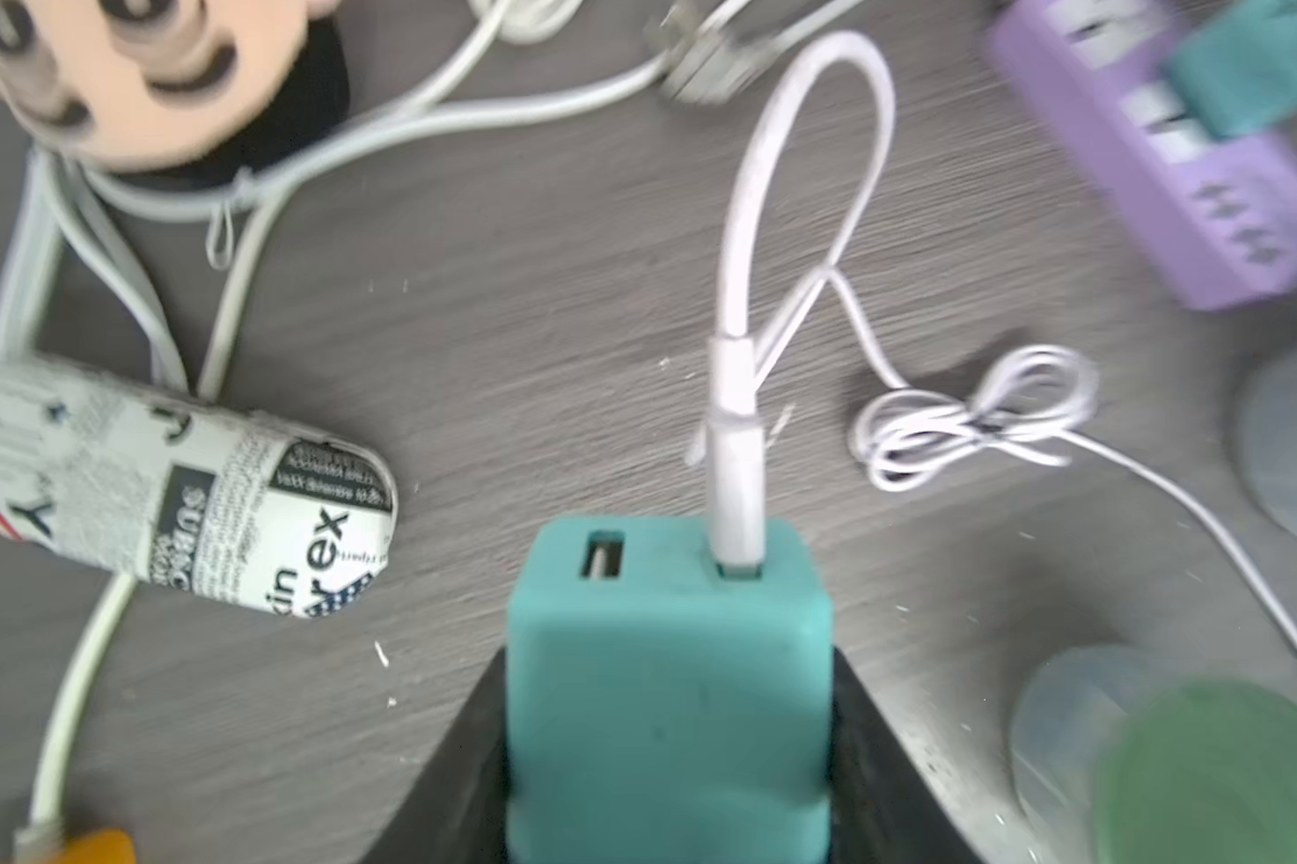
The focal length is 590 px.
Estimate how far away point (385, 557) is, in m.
0.223
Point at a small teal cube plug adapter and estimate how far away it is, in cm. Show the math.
Location: (669, 662)
Edges: (506, 707), (831, 707)
Size in the image = 831 - 506 = 325 px
Physical size ≈ 3.7 cm
Depth = focal length · physical size / size in the image = 590 · 3.7 / 325 = 6.7 cm
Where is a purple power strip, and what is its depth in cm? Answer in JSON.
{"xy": [1237, 222], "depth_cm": 23.7}
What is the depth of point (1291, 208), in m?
0.237
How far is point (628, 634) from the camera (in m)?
0.066
